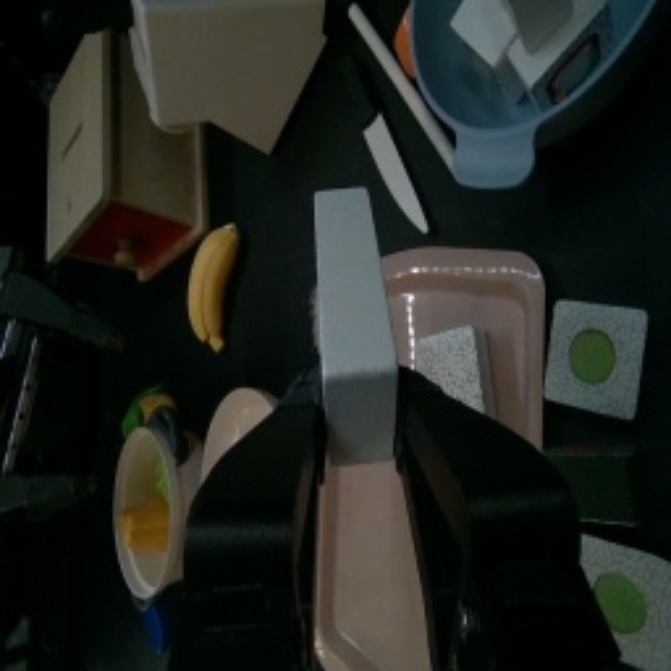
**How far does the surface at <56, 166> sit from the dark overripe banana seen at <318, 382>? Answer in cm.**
I'd need a view that shows the dark overripe banana, and this one doesn't.

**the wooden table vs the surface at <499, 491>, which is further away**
I can't find the wooden table in this picture.

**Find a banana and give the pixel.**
<216, 284>

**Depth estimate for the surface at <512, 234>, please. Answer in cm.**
Estimated at 23.2 cm.

